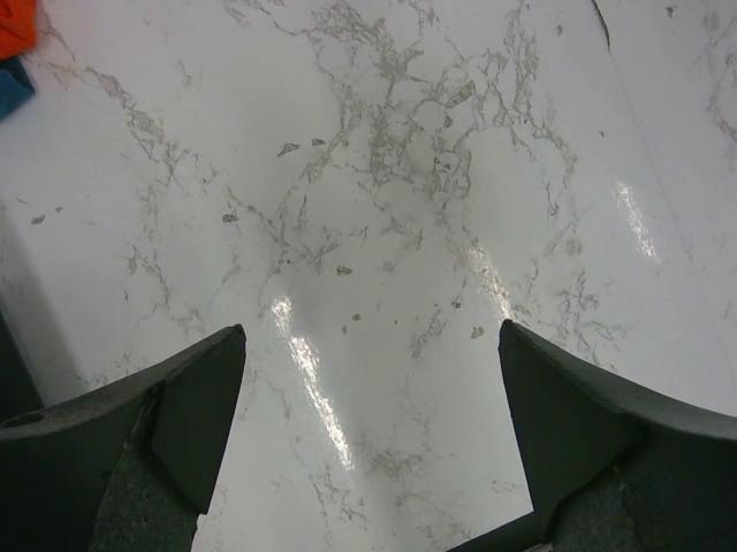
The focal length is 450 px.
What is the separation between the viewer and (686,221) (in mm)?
327

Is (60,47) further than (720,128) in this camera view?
No

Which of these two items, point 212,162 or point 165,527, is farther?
point 212,162

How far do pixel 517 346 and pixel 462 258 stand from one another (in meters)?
0.192

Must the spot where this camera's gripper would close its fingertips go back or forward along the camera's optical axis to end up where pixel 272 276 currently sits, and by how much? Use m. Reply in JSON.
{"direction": "forward", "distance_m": 0.161}

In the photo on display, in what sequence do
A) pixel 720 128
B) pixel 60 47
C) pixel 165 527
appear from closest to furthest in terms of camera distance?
pixel 165 527
pixel 60 47
pixel 720 128

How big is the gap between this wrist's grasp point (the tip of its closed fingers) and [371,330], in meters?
0.167

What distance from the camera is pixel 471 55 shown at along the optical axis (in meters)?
0.315

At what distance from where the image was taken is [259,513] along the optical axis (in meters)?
0.315

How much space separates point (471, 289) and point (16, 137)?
0.323 meters

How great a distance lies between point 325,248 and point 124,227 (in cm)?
13.6

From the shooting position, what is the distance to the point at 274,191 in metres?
0.309

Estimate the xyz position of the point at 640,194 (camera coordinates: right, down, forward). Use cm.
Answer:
(19.3, -6.0, 32.5)

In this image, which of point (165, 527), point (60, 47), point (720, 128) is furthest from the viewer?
point (720, 128)

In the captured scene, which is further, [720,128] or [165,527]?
[720,128]

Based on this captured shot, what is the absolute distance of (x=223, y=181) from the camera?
30.6 cm

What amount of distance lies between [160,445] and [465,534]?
0.300m

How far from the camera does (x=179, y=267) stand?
1.004 feet

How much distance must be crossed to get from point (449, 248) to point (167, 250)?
0.635 ft

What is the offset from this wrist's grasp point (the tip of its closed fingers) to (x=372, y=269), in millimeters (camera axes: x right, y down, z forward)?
(0, -24, 165)

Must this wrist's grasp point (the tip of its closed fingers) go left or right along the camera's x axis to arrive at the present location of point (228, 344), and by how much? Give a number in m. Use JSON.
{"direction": "left", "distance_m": 0.041}

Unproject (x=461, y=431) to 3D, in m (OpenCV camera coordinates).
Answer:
(0.062, 0.111, 0.322)

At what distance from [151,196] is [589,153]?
0.307 metres

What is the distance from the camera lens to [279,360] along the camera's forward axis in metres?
0.312

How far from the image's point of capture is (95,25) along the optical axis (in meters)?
0.298

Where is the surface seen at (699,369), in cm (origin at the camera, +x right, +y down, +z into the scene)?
(24.1, 6.9, 33.2)

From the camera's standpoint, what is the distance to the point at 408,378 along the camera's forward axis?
31.8cm
